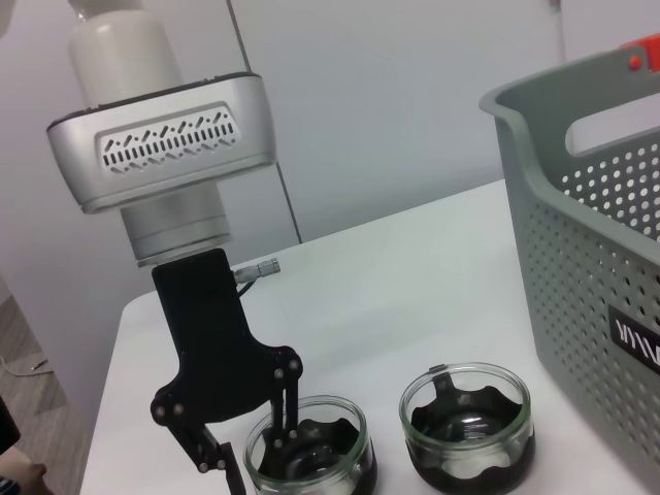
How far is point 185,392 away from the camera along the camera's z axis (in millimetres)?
339

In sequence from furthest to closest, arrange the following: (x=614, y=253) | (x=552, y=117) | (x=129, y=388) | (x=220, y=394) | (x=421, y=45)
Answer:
(x=421, y=45)
(x=129, y=388)
(x=552, y=117)
(x=220, y=394)
(x=614, y=253)

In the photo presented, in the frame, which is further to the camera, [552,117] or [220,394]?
[552,117]

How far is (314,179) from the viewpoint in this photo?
0.770m

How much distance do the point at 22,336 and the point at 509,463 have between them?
2473 mm

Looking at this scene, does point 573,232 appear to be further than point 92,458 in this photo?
No

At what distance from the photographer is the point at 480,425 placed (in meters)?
0.384

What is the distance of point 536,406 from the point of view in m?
0.409

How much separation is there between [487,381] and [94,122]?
10.42 inches

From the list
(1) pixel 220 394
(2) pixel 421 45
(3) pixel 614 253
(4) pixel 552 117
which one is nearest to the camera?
(3) pixel 614 253

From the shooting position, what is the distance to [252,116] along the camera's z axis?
302mm

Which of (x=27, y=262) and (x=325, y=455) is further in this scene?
(x=27, y=262)

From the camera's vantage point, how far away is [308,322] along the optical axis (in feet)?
1.910

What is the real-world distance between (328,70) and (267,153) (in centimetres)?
44.4

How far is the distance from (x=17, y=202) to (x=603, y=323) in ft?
2.146

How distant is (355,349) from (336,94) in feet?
1.116

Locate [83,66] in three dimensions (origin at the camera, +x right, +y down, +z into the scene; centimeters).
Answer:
(-12.7, -9.3, 31.7)

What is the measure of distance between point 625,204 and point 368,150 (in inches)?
14.45

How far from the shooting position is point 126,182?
291 millimetres

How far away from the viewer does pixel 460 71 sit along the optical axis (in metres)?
0.749

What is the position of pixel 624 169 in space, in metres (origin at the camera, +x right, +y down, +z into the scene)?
(0.202, -0.058, 0.443)

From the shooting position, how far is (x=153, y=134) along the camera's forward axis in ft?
0.955

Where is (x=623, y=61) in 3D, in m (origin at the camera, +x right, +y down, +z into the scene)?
(0.189, -0.126, 0.417)
